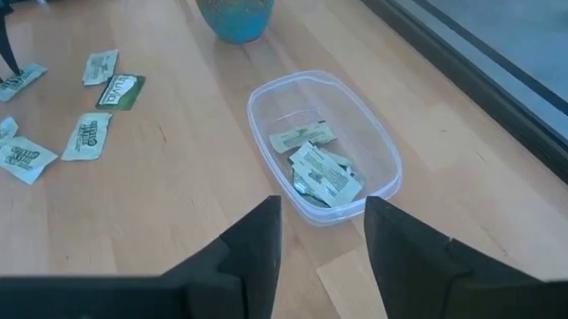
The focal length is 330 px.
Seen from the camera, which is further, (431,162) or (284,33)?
(284,33)

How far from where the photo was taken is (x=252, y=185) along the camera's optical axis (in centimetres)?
29.9

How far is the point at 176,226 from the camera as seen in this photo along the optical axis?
0.913 ft

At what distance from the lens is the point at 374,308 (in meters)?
0.235

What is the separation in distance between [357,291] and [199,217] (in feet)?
0.465

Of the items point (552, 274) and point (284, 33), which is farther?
point (284, 33)

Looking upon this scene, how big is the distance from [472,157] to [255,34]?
28.6 centimetres

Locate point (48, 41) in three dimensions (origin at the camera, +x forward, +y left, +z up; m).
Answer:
(0.436, 0.309, 0.154)

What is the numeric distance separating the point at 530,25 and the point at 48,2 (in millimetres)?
2174

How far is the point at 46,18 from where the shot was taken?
0.469m

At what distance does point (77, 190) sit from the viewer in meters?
0.302

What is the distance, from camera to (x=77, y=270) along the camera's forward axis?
0.848 feet

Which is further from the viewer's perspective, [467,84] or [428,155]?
[467,84]

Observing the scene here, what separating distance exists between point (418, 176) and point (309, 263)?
0.431ft

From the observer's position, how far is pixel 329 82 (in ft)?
1.047

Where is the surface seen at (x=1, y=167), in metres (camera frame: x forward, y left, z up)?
(0.318, 0.271, -0.007)

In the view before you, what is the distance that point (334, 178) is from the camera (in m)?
0.286
